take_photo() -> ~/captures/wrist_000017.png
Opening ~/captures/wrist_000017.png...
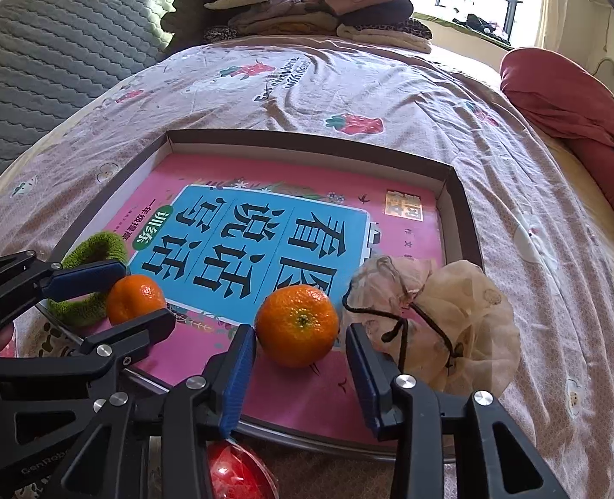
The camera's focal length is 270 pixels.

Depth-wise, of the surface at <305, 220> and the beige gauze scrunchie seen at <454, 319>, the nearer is the beige gauze scrunchie seen at <454, 319>.
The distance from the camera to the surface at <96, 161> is 267 mm.
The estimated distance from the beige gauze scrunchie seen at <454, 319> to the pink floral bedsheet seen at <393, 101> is 373 mm.
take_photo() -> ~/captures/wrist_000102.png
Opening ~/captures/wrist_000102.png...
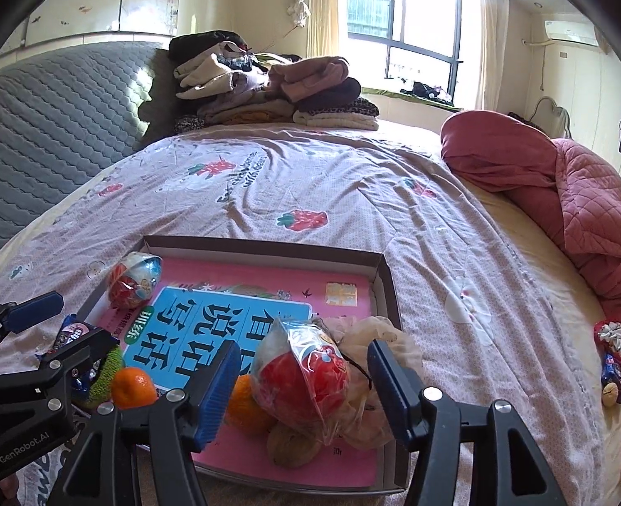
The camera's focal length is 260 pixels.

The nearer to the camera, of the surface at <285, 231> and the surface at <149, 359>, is the surface at <149, 359>.
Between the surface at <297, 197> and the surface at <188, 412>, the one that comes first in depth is the surface at <188, 412>.
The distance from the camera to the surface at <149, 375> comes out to 165 mm.
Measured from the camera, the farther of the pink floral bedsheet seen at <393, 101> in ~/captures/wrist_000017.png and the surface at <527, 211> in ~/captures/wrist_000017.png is the pink floral bedsheet seen at <393, 101> in ~/captures/wrist_000017.png.
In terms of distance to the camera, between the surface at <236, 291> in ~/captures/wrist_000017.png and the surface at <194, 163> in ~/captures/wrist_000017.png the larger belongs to the surface at <194, 163> in ~/captures/wrist_000017.png.
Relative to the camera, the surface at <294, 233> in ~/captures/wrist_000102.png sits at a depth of 351 mm.
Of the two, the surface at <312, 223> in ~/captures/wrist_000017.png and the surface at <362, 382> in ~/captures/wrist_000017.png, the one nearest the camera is the surface at <362, 382> in ~/captures/wrist_000017.png.
